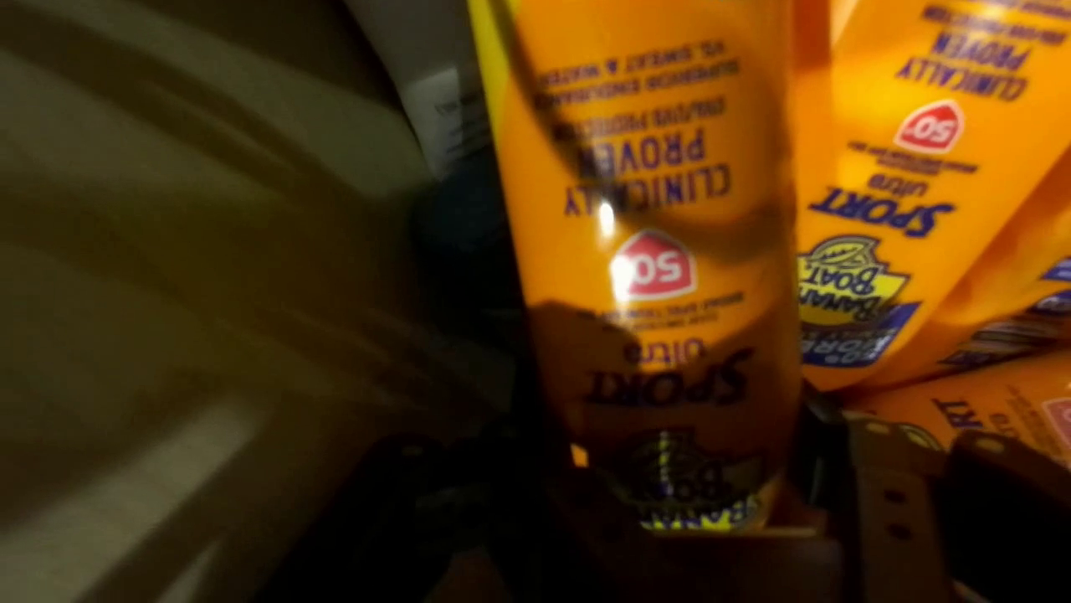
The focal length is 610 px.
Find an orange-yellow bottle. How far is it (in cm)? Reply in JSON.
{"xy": [633, 85], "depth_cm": 9.4}
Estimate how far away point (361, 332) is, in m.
0.14
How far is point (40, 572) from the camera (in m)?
0.08
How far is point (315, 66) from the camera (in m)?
0.14
